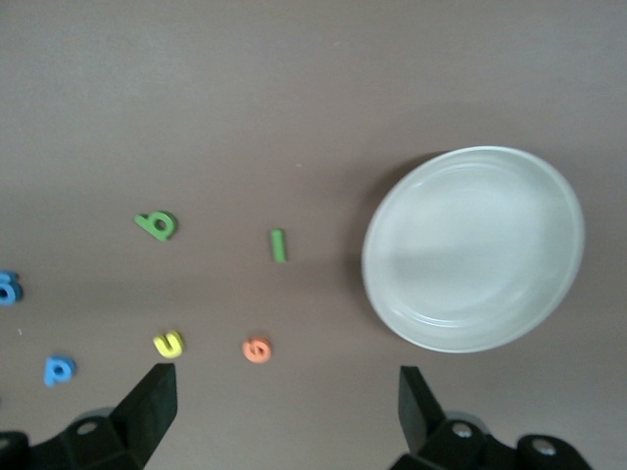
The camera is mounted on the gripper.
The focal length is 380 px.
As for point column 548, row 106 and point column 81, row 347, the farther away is point column 81, row 347.
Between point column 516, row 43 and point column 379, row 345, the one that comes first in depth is point column 516, row 43.
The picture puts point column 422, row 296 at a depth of 37 cm.
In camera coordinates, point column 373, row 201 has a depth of 35 cm.
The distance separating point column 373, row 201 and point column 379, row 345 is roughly 16 cm.
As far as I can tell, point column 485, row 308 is 38 cm from the camera.
